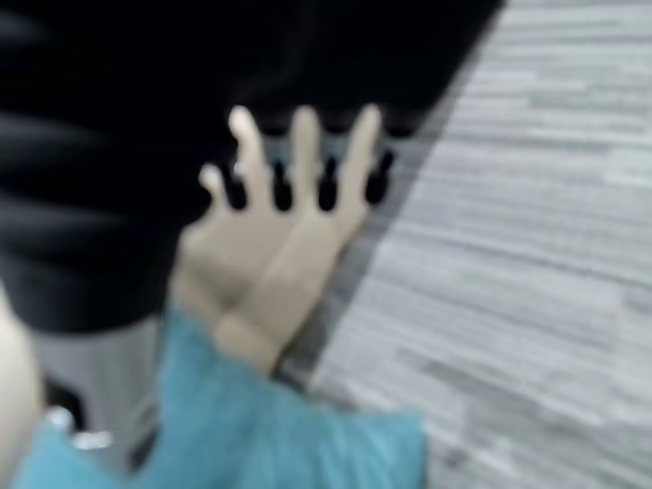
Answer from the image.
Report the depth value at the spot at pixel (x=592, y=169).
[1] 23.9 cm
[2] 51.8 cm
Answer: 2
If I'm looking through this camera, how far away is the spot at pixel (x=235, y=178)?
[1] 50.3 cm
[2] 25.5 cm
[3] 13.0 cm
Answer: 3
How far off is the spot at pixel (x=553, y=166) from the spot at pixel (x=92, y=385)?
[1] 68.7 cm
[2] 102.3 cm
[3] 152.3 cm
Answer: 1
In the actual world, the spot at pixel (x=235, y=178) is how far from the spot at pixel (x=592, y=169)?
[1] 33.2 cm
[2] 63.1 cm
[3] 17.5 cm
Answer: 2
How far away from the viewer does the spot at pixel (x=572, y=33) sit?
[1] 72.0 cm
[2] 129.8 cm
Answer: 1
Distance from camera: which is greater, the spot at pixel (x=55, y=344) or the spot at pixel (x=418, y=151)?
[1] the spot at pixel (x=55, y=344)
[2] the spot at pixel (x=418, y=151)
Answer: 2
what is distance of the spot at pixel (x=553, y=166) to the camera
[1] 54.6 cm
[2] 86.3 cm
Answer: 1
